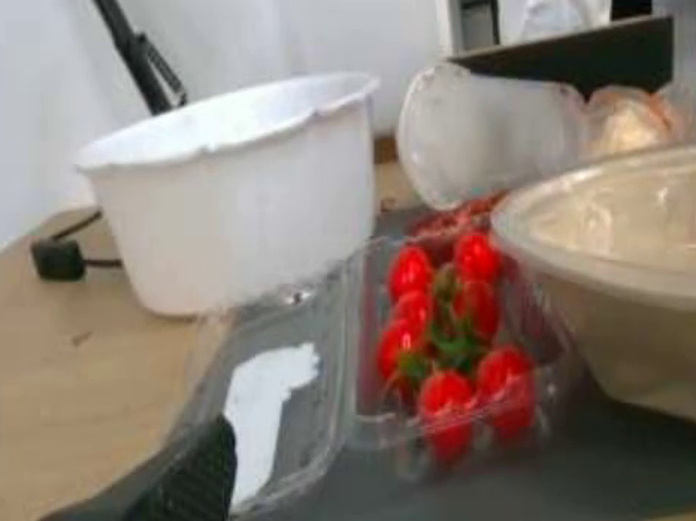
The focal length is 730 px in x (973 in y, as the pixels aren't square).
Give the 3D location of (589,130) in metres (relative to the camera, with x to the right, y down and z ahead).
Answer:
(0.168, -0.068, 0.492)

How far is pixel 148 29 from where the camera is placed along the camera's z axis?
85.1 centimetres

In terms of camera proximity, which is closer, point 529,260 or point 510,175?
point 529,260

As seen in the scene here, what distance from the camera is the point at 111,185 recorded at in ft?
1.629

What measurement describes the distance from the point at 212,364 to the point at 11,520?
0.123 meters

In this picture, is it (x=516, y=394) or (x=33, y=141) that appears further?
(x=33, y=141)

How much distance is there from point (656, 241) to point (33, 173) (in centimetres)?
76.9

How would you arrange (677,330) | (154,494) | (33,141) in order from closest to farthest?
(154,494), (677,330), (33,141)

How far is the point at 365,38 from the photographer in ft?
2.585

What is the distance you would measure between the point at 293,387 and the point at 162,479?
11.01 inches

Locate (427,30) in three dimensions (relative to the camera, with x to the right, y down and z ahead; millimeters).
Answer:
(87, -179, 776)

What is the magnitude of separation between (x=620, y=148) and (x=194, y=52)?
1.711 feet

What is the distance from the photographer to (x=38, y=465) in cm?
39.7

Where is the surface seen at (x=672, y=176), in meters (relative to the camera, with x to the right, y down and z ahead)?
(0.159, -0.031, 0.337)

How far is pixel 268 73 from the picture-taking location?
0.845 meters

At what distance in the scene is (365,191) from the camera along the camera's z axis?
0.542m

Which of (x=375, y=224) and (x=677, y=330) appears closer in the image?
(x=677, y=330)

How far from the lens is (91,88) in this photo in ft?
2.879

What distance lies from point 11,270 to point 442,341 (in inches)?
21.27

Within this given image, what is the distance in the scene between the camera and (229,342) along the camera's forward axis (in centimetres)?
45.7

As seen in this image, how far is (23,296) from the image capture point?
26.13 inches

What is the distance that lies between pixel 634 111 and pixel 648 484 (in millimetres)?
286

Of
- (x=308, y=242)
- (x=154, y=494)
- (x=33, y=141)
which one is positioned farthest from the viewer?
(x=33, y=141)
